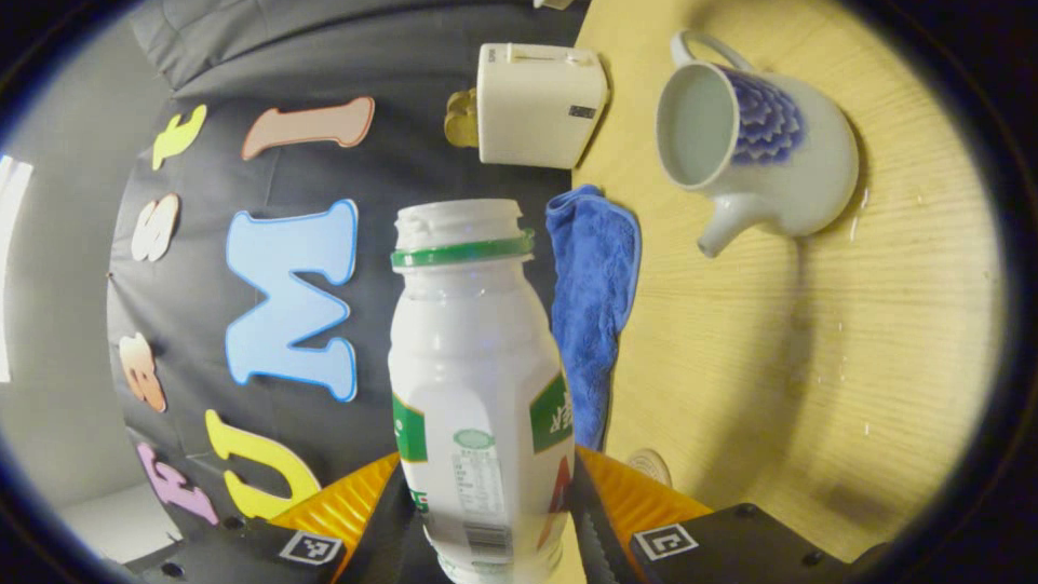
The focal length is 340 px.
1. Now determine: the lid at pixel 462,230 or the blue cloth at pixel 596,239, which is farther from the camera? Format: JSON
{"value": "blue cloth"}
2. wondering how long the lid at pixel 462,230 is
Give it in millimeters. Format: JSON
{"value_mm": 31}
